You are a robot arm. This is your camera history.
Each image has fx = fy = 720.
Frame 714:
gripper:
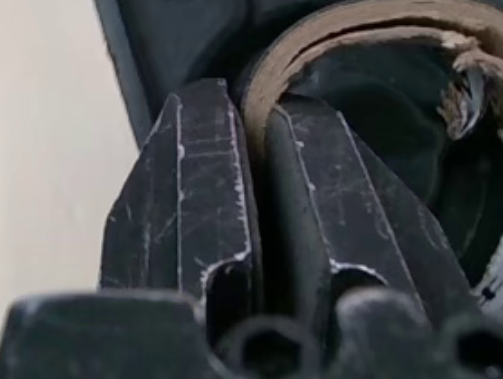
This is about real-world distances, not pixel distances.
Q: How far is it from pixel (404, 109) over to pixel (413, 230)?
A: About 6.0 cm.
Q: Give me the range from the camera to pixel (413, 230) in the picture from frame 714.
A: About 7.2 cm.
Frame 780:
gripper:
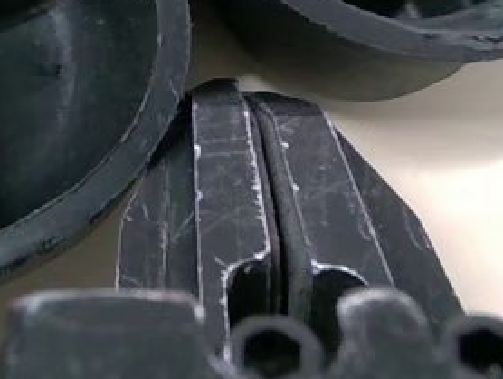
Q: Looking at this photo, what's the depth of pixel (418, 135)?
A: About 12.3 cm.
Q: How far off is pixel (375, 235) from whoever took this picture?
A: About 6.9 cm.
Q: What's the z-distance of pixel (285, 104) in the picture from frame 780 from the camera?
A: About 9.2 cm.
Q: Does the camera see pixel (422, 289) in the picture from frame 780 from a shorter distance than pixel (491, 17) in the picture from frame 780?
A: Yes.
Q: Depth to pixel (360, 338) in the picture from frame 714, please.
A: About 6.5 cm.
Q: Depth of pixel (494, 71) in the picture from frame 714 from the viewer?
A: About 11.0 cm.
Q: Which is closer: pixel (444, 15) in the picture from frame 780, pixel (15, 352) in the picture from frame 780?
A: Pixel (15, 352) in the picture from frame 780.
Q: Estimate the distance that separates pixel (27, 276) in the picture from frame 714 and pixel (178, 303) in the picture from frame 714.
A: About 8.0 cm.
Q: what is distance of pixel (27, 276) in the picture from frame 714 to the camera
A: About 13.4 cm.
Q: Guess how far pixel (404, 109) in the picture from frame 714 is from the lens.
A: About 12.9 cm.
